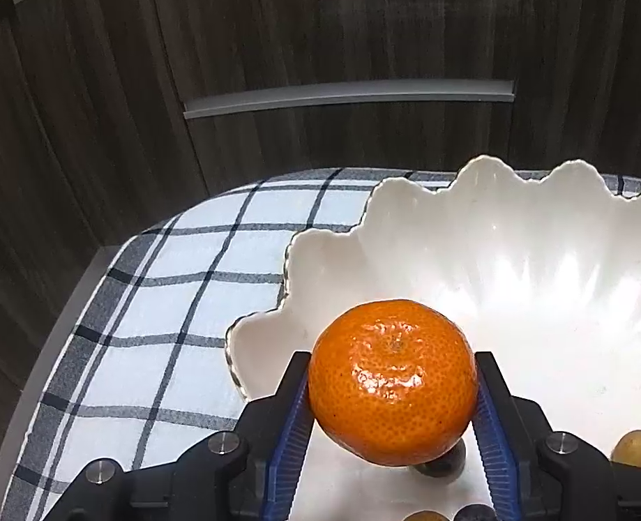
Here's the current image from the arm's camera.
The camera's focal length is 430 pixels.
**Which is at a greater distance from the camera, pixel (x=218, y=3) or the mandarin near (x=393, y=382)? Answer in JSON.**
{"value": "pixel (x=218, y=3)"}

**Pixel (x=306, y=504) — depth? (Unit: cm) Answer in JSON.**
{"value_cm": 15.1}

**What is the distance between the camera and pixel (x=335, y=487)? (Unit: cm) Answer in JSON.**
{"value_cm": 16.9}

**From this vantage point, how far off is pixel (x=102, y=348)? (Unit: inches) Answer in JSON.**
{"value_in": 10.4}

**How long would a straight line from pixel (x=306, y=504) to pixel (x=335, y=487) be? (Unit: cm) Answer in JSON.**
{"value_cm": 2.2}

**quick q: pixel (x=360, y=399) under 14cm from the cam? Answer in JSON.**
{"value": true}

